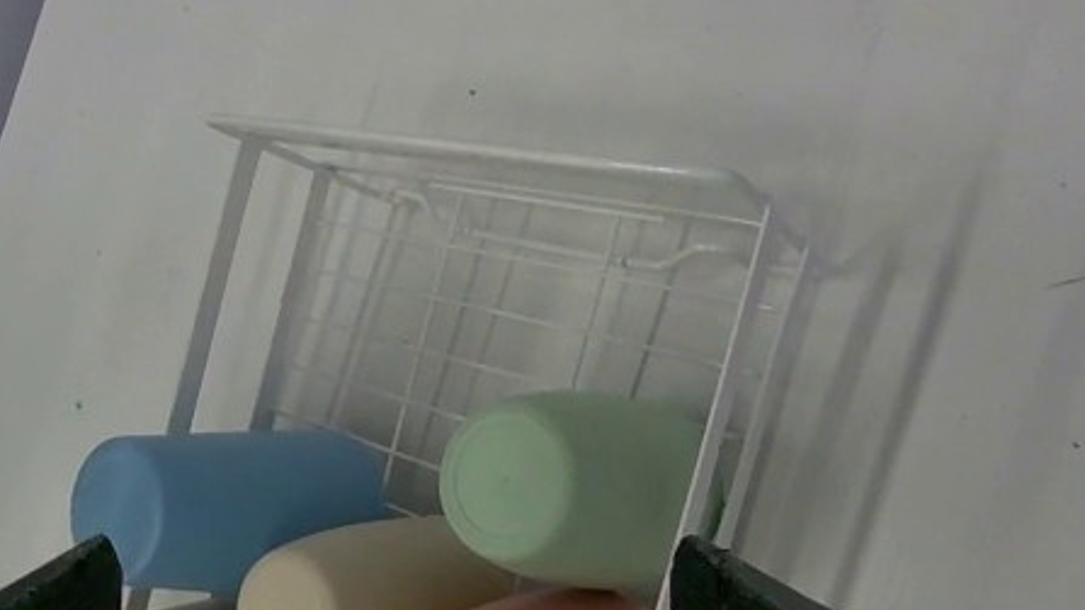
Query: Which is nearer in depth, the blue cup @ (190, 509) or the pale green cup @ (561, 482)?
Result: pale green cup
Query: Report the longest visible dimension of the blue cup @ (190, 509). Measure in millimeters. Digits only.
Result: 144
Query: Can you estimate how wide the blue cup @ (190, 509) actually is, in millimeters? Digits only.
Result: 70
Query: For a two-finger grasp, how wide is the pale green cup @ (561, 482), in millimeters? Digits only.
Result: 85
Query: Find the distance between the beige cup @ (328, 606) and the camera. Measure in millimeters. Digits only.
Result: 346
